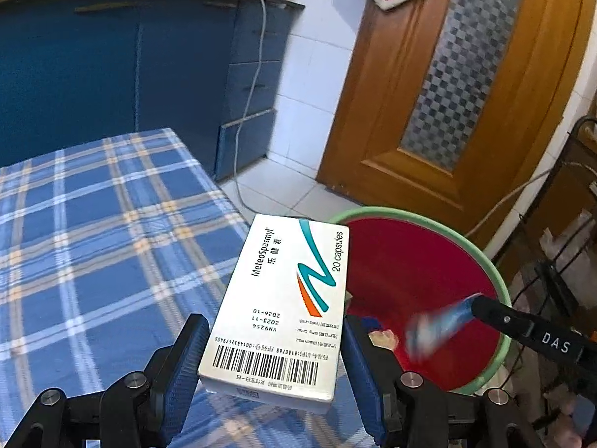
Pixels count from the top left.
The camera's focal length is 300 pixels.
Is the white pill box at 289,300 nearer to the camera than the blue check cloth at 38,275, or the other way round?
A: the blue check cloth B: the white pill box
B: the white pill box
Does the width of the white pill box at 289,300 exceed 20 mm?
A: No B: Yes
B: Yes
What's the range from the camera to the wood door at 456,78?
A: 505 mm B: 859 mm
B: 859 mm
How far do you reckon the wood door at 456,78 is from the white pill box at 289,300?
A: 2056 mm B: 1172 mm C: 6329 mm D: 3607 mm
B: 1172 mm
